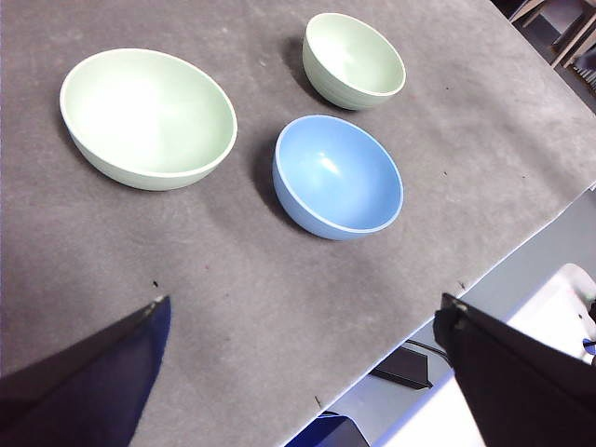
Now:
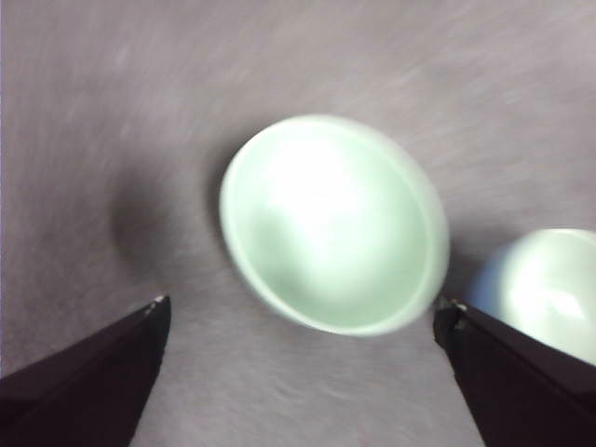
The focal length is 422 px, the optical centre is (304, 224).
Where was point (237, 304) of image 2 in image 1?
[97, 192]
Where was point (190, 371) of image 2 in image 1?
[63, 237]
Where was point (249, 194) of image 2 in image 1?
[89, 107]
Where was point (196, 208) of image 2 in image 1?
[51, 129]
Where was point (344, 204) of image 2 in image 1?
[176, 115]
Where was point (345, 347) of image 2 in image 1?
[191, 214]
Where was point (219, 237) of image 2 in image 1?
[74, 149]
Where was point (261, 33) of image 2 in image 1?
out of view
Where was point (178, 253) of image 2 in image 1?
[40, 161]
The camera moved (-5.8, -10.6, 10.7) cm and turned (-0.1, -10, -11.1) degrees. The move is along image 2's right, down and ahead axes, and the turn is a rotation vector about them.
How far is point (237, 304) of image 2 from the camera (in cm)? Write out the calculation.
In image 1: (97, 192)
Lens distortion: small
Without the rotation = (97, 192) rotated by (0.1, 10, 11.1) degrees = (191, 163)
Parallax in y = 163 − 304 = -141 px
Pixels from centre = 163 − 224 = -61 px
Depth = (focal length × move down − pixels from centre × move ahead) ÷ parallax = (422 × (-10.6) − (-61) × 10.7) ÷ (-141) = (-4473.2 − (-652.7)) ÷ (-141) = -3820.5 ÷ (-141) = 27.1 cm
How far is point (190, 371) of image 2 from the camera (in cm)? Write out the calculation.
In image 1: (63, 237)
Lens distortion: small
Without the rotation = (63, 237) rotated by (0.1, 10, 11.1) degrees = (154, 199)
Parallax in y = 199 − 371 = -172 px
Pixels from centre = 199 − 224 = -25 px
Depth = (focal length × move down − pixels from centre × move ahead) ÷ parallax = (422 × (-10.6) − (-25) × 10.7) ÷ (-172) = (-4473.2 − (-267.5)) ÷ (-172) = -4205.7 ÷ (-172) = 24.5 cm
